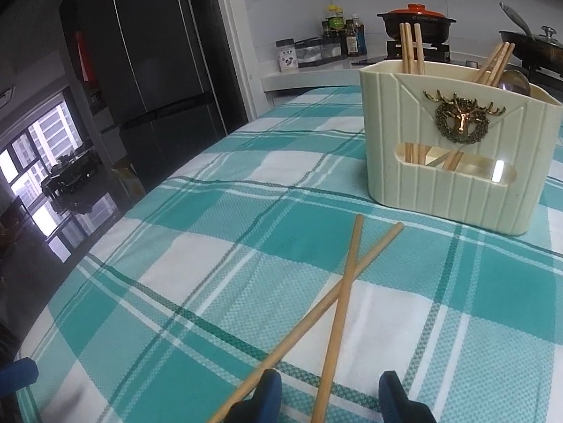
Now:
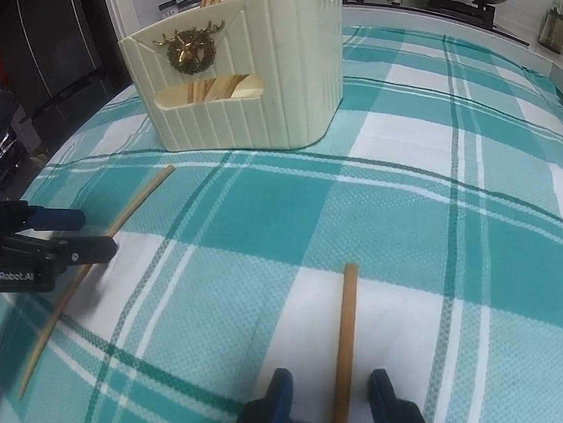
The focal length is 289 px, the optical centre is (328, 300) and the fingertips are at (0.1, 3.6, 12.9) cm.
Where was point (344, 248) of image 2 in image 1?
out of view
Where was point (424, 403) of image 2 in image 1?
out of view
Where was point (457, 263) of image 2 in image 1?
out of view
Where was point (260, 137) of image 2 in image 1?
[491, 219]
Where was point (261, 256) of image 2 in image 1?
[528, 332]
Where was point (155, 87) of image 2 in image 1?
[402, 138]
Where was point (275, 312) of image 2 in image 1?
[549, 379]
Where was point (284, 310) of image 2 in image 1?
[553, 378]
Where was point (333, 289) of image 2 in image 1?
out of view
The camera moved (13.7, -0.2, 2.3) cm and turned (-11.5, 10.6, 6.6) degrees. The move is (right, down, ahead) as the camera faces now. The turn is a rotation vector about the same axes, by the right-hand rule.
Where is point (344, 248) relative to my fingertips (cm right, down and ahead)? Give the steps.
Match in image 1: out of view, so can't triangulate
Depth ≈ 15.5 cm
Right of the camera = (x - centre x) · depth / focal length = (344 - 328) · 15.5 / 289 = 0.9 cm
Down from the camera = (y - centre y) · depth / focal length = (248 - 300) · 15.5 / 289 = -2.8 cm
Offset = (right, down, depth) - fingertips = (0.9, -2.8, 15.5) - (0.1, 3.6, 12.9) = (0.8, -6.4, 2.6) cm
Is that point where the fingertips would close? no
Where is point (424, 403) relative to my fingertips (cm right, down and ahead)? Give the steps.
Match in image 1: out of view, so can't triangulate
Depth ≈ 11.8 cm
Right of the camera ≈ 4.3 cm
Down from the camera ≈ 4.6 cm
Offset = (right, down, depth) - fingertips = (4.3, 4.6, 11.8) - (0.1, 3.6, 12.9) = (4.2, 1.0, -1.1) cm
Is that point where the fingertips would close? maybe
